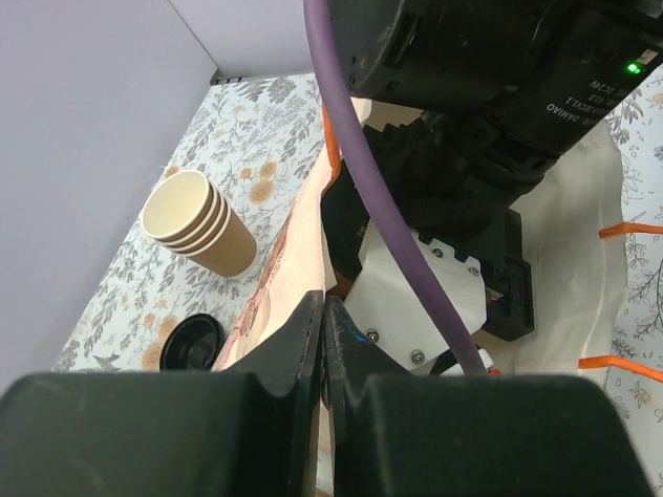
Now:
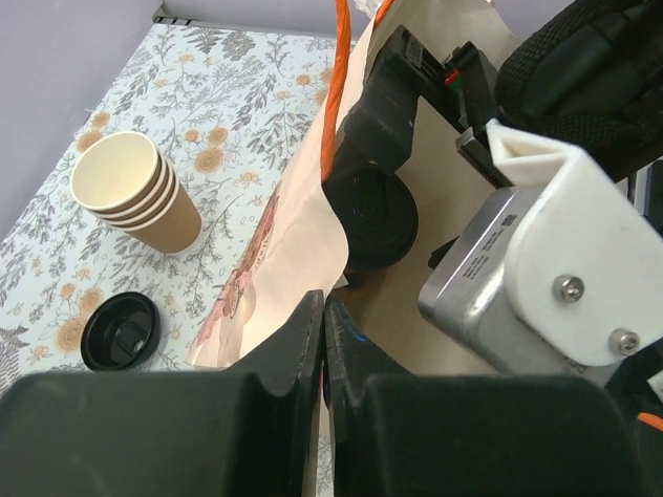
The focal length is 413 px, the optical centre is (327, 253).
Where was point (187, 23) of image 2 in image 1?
[238, 80]
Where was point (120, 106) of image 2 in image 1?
[186, 158]
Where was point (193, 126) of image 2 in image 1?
[247, 164]
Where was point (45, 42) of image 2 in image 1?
[125, 115]
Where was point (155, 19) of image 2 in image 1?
[212, 82]
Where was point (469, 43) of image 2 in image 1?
moved
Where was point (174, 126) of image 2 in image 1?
[231, 167]
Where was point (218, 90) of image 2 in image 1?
[266, 130]
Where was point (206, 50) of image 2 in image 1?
[254, 99]
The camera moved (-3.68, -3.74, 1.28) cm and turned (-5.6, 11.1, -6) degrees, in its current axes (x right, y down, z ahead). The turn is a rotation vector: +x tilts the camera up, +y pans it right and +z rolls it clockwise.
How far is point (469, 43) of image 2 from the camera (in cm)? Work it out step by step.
Same point in image 1: it moved, so can't triangulate
Depth by eye ≈ 17.2 cm
